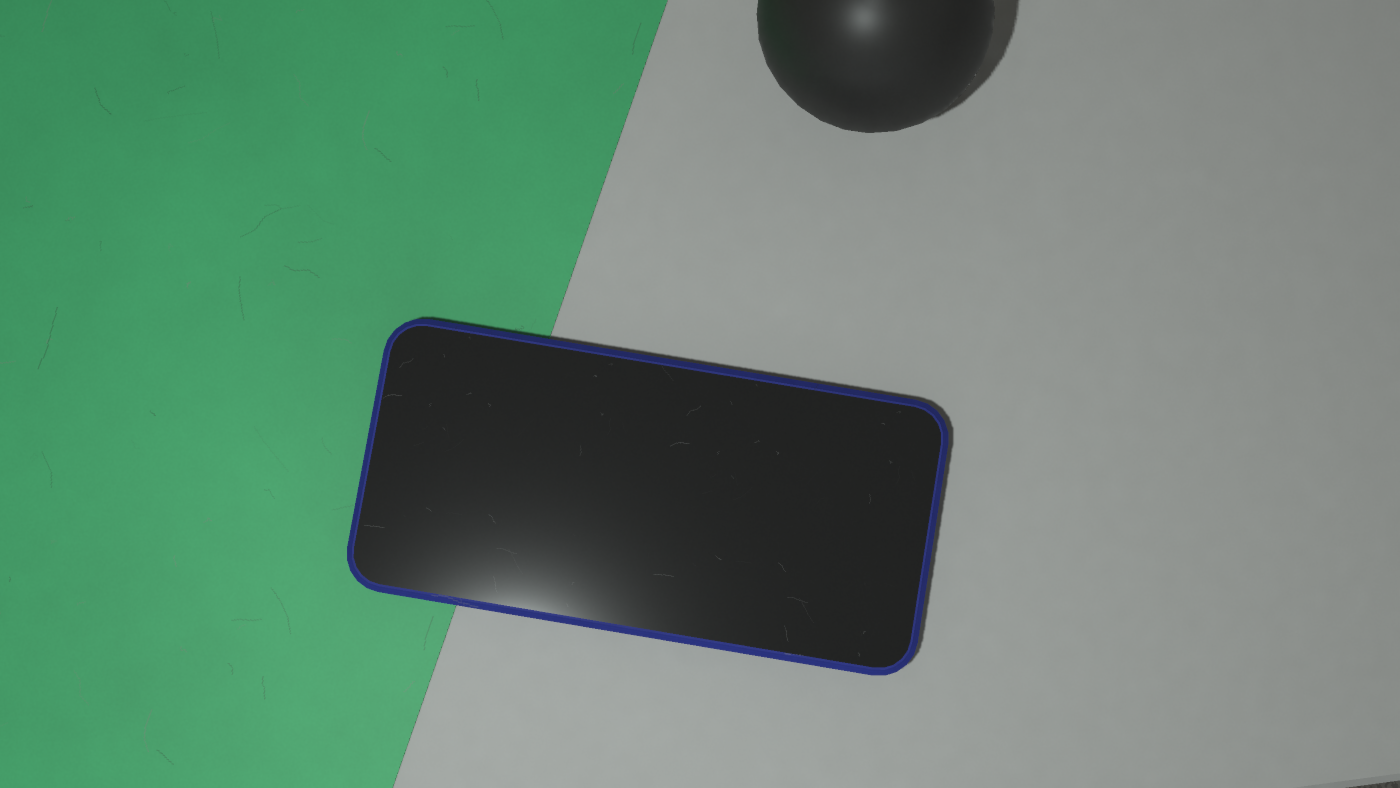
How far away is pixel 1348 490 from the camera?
458 millimetres

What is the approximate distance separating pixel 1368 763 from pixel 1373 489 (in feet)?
0.221

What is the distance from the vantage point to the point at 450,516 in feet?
1.472

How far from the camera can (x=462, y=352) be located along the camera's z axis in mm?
453

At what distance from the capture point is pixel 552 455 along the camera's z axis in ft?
1.477

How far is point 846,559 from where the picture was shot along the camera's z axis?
447mm

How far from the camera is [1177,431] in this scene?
0.459 metres

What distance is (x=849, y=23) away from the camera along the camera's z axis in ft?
1.362

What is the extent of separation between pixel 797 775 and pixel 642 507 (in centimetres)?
7.6

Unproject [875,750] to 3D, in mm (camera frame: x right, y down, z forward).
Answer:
(43, 88, 452)

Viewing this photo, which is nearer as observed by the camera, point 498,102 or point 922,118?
point 922,118

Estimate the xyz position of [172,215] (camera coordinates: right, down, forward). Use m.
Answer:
(-0.133, -0.045, 0.465)

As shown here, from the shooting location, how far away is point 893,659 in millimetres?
445

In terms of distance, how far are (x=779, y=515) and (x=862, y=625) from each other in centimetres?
3.3

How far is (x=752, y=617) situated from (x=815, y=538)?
2.5 cm

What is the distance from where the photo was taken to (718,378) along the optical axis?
452 mm

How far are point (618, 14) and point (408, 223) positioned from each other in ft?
0.248

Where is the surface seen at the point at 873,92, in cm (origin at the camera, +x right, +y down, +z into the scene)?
(4.0, -6.9, 42.3)

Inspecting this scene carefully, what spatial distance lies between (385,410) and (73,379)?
0.081m
